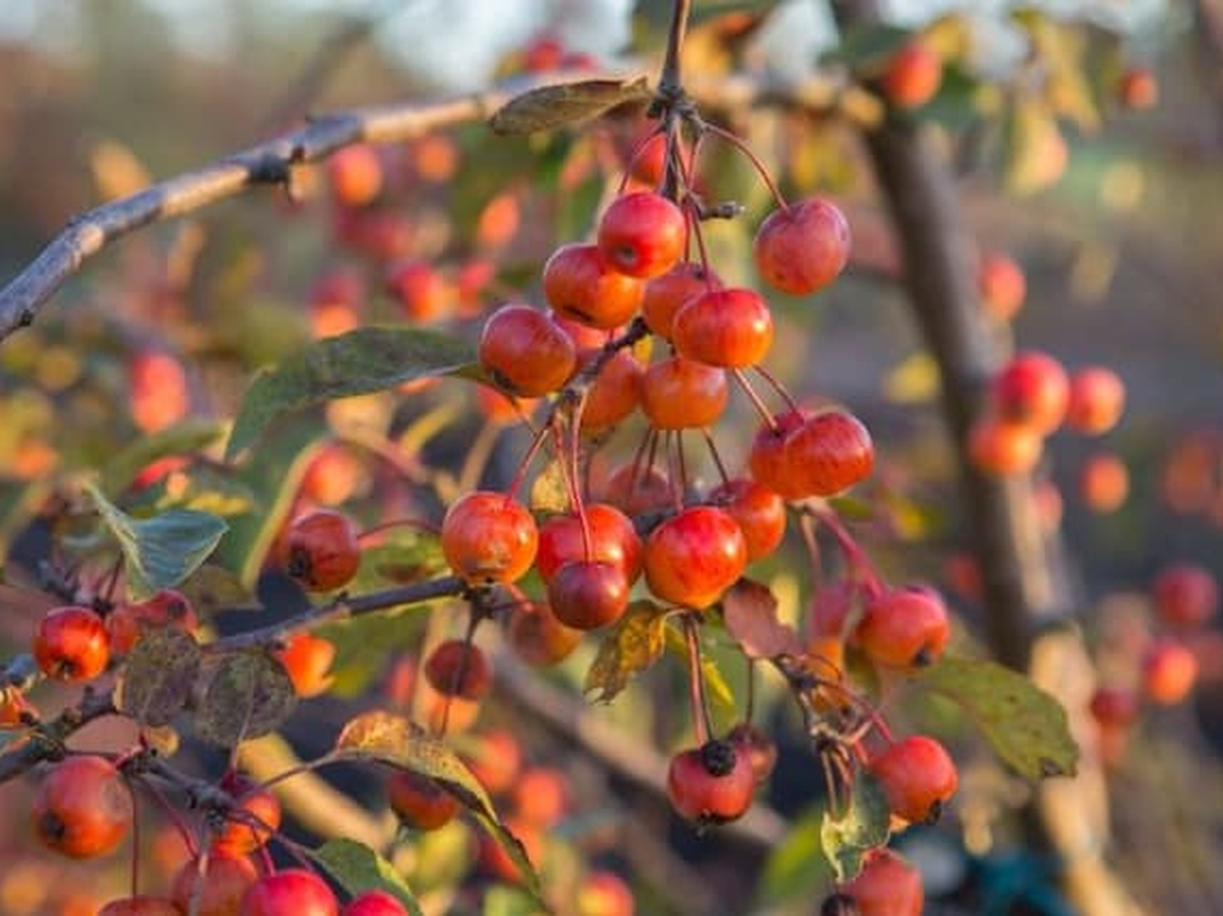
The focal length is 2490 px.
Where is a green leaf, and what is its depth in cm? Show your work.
Location: (347, 373)
Endpoints: (237, 416), (469, 338)
Span in pixels = sqrt((469 - 237)^2 + (416 - 338)^2) = 245 px
True span: about 5.0 cm
Depth = focal length * true span / span in pixels = 2490 * 5.0 / 245 = 50.8 cm
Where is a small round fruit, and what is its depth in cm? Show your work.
Location: (82, 807)
Endpoints: (69, 856), (93, 755)
Span in pixels = sqrt((93 - 69)^2 + (856 - 755)^2) = 104 px
True span: about 1.9 cm
Depth = focal length * true span / span in pixels = 2490 * 1.9 / 104 = 45.5 cm
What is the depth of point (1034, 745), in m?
0.534
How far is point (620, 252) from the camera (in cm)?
46.4
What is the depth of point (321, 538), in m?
0.510
